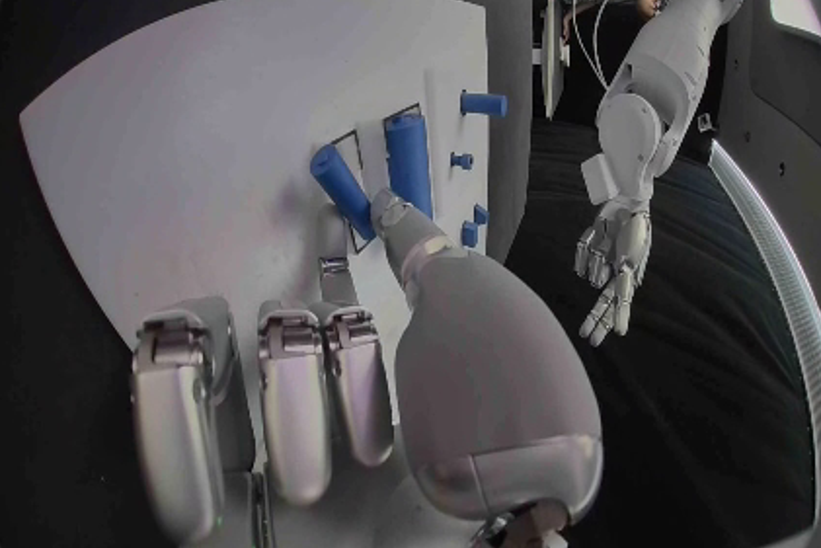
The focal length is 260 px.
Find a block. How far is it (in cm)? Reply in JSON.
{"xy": [404, 153], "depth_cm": 14.5}
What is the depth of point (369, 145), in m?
0.155
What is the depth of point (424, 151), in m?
0.151
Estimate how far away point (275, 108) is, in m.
0.103
